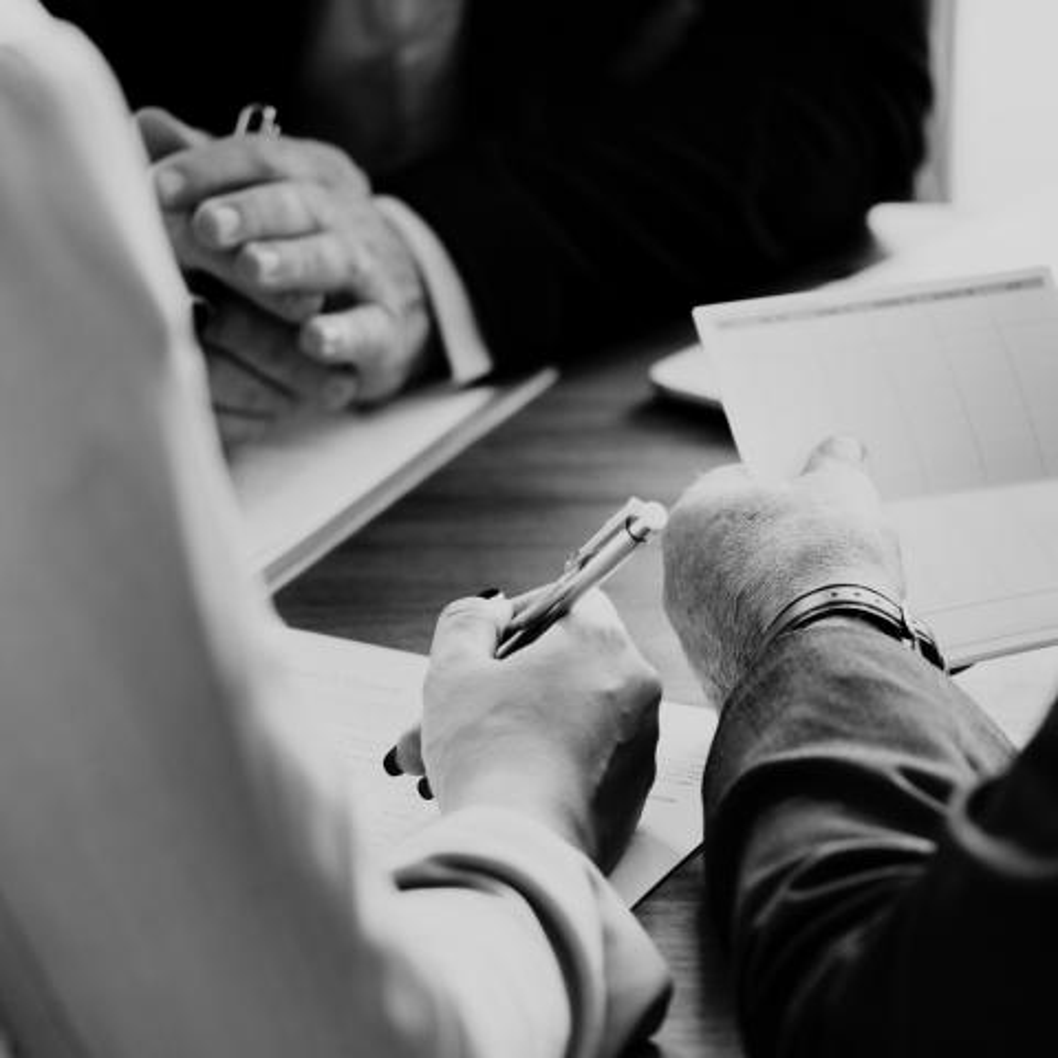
- How much farther away does the wristwatch at (860, 611) sit than the spot at (221, 556)?
- 10.0 inches
- Say the depth of the spot at (984, 521).
- 47.1 inches
- How far away does the spot at (201, 578) sit from the point where this was shot?
- 28.9 inches
- What's the as-the-crow-flies distance from the wristwatch at (860, 611) to the spot at (201, 578)?
- 13.8 inches
- In this picture, how far from the camera is the spot at (82, 649)?
- 29.1 inches
